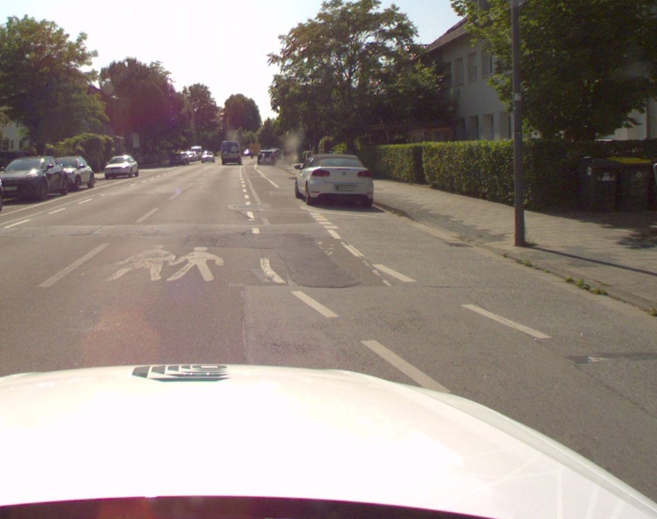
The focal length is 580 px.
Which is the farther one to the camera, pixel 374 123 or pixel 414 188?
pixel 374 123

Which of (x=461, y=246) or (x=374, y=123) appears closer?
(x=461, y=246)

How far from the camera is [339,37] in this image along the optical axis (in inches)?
1267

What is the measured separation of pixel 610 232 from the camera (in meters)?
11.0

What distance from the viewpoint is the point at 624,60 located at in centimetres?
1325

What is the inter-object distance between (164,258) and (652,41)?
1141 cm

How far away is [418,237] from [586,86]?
6.45m

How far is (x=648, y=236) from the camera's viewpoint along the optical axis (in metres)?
10.5

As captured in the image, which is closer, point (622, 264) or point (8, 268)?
point (8, 268)

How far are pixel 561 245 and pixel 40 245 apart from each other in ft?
26.2

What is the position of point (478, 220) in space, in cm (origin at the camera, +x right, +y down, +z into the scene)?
(280, -85, 1291)

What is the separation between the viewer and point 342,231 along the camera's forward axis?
1079cm

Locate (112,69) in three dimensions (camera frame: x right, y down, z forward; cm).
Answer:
(-2490, -2136, 6157)

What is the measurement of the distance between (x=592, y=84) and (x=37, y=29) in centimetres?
3071

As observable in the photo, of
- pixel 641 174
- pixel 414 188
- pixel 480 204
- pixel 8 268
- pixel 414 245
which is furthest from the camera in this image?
pixel 414 188

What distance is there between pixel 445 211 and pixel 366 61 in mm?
20909

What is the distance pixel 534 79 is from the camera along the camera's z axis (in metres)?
13.7

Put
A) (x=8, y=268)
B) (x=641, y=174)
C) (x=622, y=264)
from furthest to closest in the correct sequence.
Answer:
(x=641, y=174) > (x=622, y=264) > (x=8, y=268)

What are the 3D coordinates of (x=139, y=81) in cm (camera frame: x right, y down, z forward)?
(-2135, -1968, 6138)

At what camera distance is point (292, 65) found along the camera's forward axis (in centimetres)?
3623

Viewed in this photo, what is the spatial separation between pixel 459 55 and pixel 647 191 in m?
19.7

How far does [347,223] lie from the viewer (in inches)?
472

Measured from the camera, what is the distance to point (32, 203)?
17.1m
